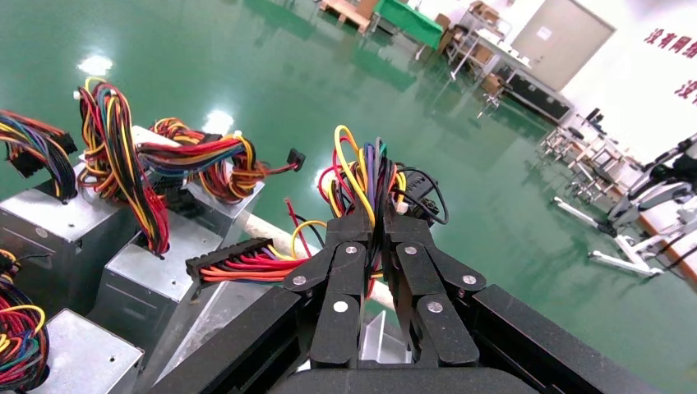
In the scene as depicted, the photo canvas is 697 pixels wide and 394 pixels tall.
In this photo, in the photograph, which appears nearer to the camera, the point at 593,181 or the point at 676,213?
the point at 676,213

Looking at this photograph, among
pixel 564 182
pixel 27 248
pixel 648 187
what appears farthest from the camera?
pixel 564 182

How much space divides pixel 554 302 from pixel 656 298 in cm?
179.6

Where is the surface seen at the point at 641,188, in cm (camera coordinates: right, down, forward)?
(290.0, -12.5, 353.9)

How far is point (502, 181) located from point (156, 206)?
13.427ft

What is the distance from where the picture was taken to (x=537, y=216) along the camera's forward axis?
3741 millimetres

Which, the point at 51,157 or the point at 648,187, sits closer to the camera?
the point at 51,157

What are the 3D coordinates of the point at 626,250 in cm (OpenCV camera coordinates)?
(298.4, 54.0, 383.7)

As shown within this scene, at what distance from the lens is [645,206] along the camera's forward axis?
348.3 cm

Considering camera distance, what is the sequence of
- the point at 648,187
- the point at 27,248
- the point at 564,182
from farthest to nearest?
the point at 564,182 > the point at 648,187 > the point at 27,248

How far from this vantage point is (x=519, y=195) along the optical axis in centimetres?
390.2

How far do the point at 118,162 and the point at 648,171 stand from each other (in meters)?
4.525

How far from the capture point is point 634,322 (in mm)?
3033

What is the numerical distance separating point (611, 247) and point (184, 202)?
478.3cm

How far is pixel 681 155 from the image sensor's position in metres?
3.301

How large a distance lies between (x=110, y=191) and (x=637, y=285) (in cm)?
464.3

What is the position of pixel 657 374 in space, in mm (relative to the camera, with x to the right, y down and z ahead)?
(2250, 1278, 2611)

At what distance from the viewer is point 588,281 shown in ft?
10.562

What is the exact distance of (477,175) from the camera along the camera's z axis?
3757 millimetres

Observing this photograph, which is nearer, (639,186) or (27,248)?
(27,248)

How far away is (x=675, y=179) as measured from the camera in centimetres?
325.9

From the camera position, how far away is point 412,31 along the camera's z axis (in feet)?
17.176

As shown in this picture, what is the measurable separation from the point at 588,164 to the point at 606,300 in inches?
117.70
